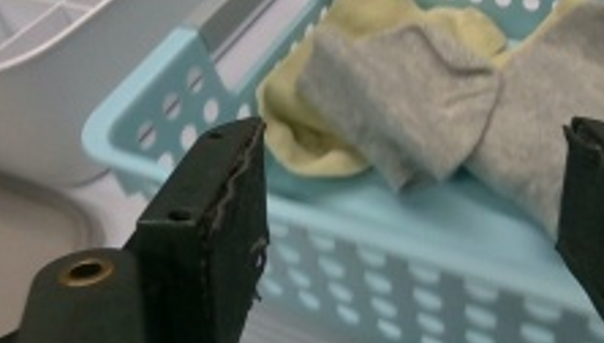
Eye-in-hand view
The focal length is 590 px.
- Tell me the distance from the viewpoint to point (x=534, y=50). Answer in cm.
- 25.9 cm
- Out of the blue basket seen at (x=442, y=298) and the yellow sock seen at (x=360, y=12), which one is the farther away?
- The yellow sock
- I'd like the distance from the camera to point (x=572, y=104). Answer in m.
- 0.224 m
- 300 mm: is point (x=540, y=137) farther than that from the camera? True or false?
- False
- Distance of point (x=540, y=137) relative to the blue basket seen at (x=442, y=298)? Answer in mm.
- 97 mm
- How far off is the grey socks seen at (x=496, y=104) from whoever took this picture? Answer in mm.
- 241 mm
